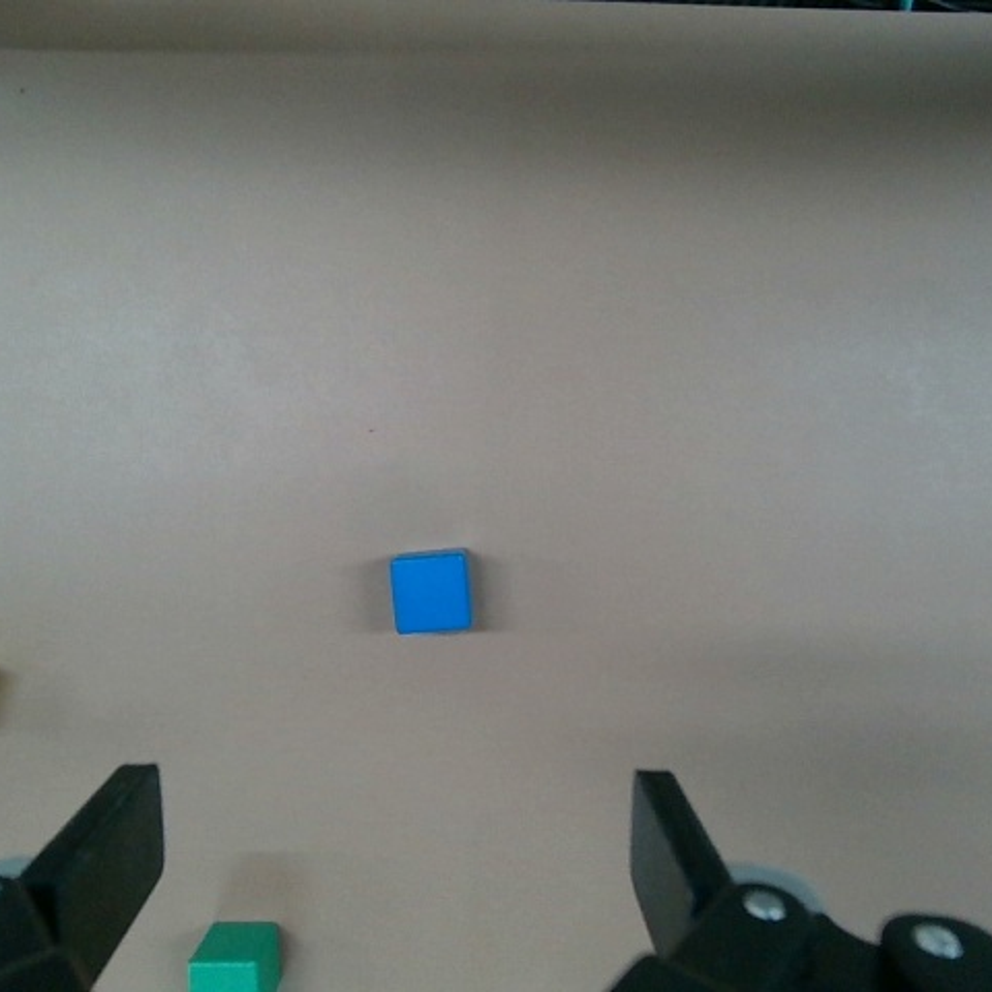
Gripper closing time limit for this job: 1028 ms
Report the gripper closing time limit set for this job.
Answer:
1028 ms
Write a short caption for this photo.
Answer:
Robot gripper above coloured blocks
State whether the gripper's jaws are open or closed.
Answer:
Open
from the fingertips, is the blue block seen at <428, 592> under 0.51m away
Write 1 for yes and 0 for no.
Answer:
1
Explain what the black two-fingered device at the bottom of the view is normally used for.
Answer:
It is used to grasp and move objects.
